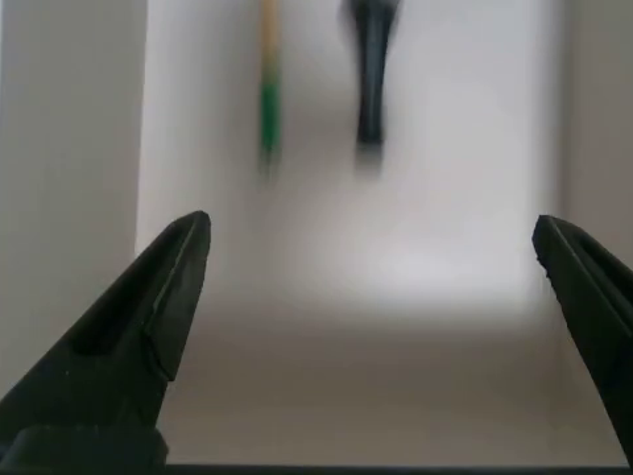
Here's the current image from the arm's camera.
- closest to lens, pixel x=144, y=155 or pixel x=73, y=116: Pixel x=73, y=116.
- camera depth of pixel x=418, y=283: 33.7cm.
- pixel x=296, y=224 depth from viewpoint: 34.2cm.
